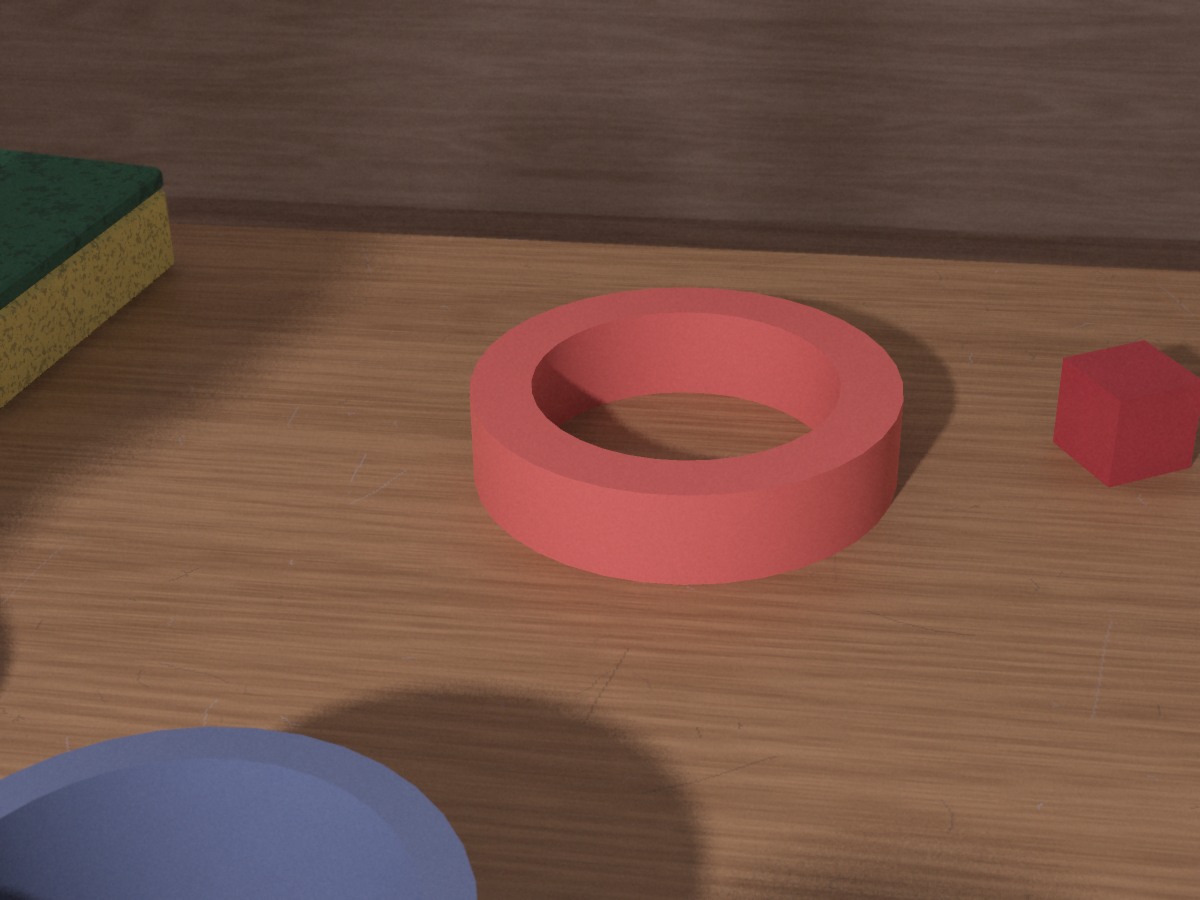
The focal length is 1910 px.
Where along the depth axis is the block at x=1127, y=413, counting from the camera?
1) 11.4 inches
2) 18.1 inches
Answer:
2
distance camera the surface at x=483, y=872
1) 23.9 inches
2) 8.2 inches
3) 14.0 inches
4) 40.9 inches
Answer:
3
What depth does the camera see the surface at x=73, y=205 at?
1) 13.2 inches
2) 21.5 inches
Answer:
2
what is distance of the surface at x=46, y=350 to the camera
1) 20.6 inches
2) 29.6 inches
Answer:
1
